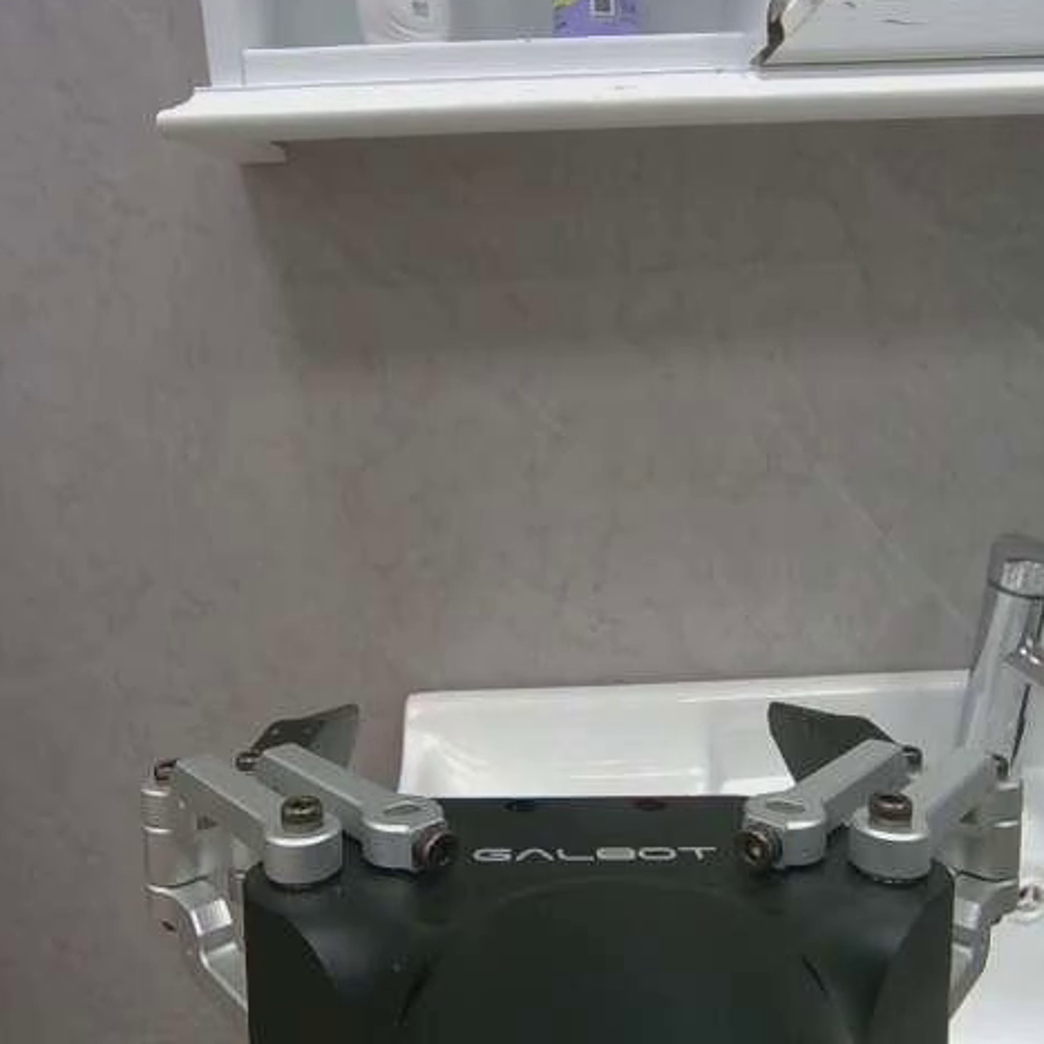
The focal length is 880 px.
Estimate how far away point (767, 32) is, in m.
0.423
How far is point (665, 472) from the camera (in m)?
0.599
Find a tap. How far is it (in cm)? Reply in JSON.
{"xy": [1031, 573], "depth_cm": 52.5}
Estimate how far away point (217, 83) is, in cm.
43.8
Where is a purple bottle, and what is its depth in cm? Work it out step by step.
Location: (609, 14)
Edge pixels: (555, 4), (638, 4)
Span in the image = 638 - 555 = 83 px
Real span ≈ 4.2 cm
Distance = focal length · real span / span in the image = 880 · 4.2 / 83 = 44.5 cm
